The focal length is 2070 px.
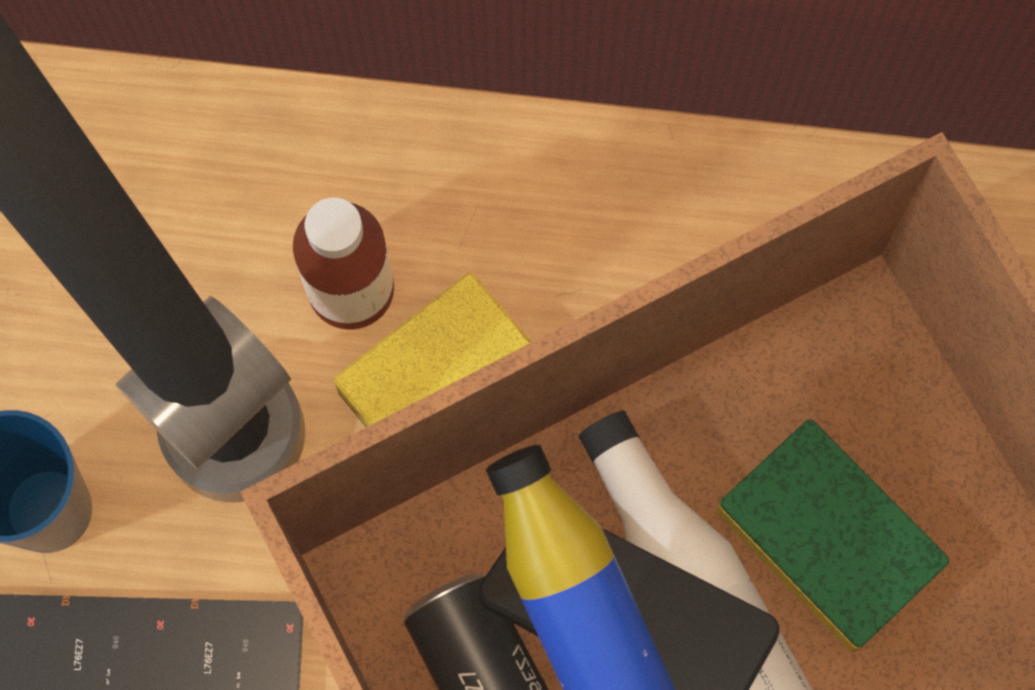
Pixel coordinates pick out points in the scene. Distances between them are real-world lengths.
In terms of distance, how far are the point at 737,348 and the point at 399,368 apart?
0.198 meters

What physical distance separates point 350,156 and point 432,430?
24.9 centimetres

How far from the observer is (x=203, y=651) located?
45.11 inches

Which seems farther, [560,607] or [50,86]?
[560,607]

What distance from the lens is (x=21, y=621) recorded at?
115.1 centimetres

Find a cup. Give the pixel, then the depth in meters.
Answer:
[39,485], 1.182 meters

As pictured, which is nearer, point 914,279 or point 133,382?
point 133,382

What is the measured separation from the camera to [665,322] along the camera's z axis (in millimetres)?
1095

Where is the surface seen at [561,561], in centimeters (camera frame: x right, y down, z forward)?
(2.1, 10.5, 100.4)

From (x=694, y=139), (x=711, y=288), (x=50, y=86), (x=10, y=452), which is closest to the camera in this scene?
(x=50, y=86)

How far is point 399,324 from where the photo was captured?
121.0cm

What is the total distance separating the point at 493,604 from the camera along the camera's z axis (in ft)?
3.566

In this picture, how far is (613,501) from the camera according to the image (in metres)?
1.149

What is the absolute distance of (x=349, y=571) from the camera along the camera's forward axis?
3.837 feet

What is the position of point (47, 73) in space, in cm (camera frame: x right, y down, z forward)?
(-28.5, -16.4, 125.2)

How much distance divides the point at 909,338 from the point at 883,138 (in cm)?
12.5

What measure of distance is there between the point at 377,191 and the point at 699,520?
28.1 centimetres

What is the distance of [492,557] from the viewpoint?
117.1 centimetres
